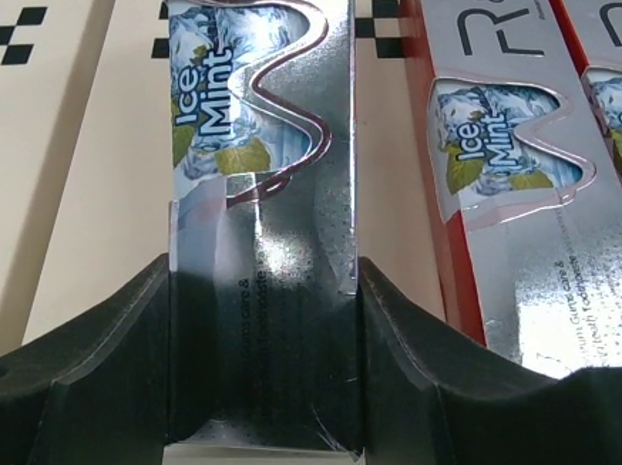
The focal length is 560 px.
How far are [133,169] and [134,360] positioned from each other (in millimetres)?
123

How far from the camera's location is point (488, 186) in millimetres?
152

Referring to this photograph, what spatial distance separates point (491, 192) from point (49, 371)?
0.381 ft

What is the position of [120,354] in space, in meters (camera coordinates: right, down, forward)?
(-0.030, 0.019, 0.089)

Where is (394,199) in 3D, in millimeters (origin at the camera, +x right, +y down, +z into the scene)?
(30, -12, 198)

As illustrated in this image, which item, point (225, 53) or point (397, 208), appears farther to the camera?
point (397, 208)

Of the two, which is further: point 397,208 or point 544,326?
point 397,208

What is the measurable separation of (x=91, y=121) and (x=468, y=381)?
19.2cm

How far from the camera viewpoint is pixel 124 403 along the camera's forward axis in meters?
0.092

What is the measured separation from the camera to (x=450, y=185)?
0.516 feet

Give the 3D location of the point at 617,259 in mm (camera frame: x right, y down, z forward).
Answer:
(76, 7, 141)

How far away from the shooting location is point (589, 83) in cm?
17.2

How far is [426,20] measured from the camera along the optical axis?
0.184 metres

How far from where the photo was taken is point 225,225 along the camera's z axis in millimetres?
119

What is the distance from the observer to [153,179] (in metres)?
0.204

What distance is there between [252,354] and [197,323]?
0.045ft

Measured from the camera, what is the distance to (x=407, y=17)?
0.720 ft

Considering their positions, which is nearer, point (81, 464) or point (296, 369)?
point (81, 464)

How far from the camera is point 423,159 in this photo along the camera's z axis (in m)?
0.195

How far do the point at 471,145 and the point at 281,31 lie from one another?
6.8 centimetres

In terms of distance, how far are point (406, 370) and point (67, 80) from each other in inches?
8.13

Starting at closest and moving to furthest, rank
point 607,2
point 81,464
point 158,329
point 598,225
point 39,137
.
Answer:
point 81,464 < point 158,329 < point 598,225 < point 607,2 < point 39,137

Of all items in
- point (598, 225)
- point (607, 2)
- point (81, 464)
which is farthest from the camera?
point (607, 2)
